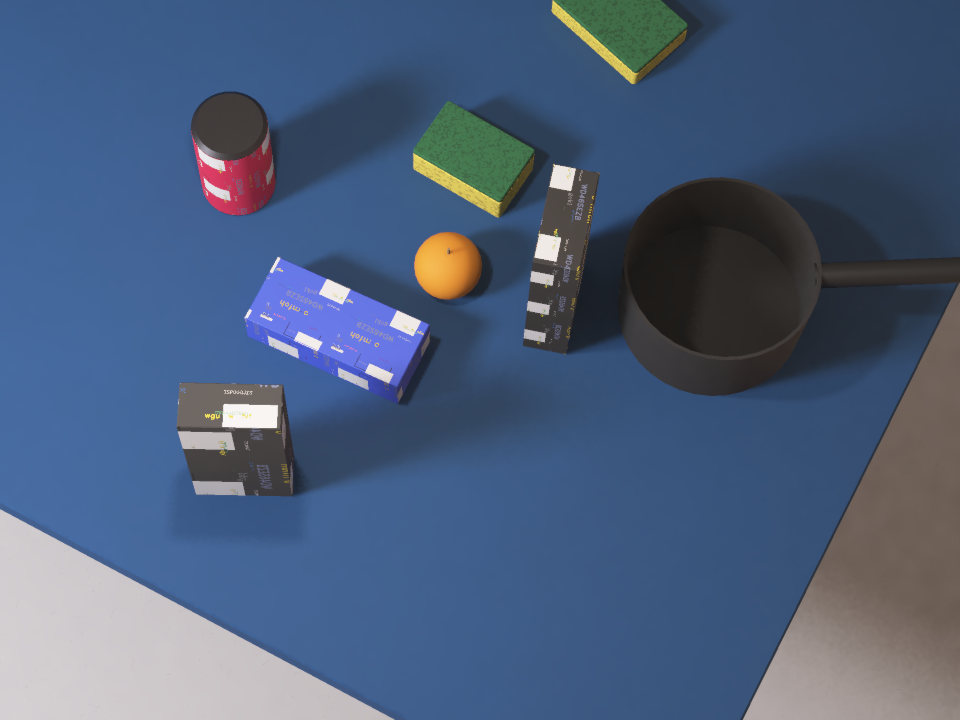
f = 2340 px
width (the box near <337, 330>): 0.07 meters
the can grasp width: 0.06 meters
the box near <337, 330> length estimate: 0.15 meters
